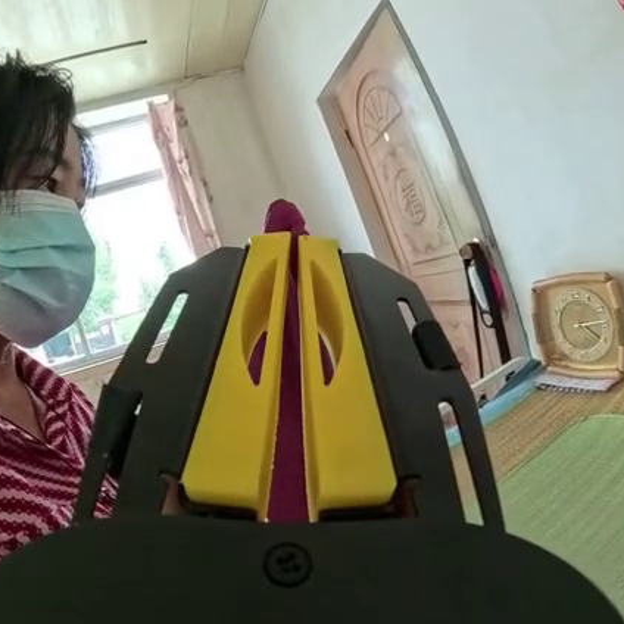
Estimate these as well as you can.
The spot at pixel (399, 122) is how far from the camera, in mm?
1882 mm.
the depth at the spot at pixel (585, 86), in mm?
977 mm.
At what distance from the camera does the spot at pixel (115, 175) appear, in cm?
324 cm.
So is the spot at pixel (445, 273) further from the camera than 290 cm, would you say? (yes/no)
No.
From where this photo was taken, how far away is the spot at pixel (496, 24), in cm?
113 cm.
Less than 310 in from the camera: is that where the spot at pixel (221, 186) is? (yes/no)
Yes.
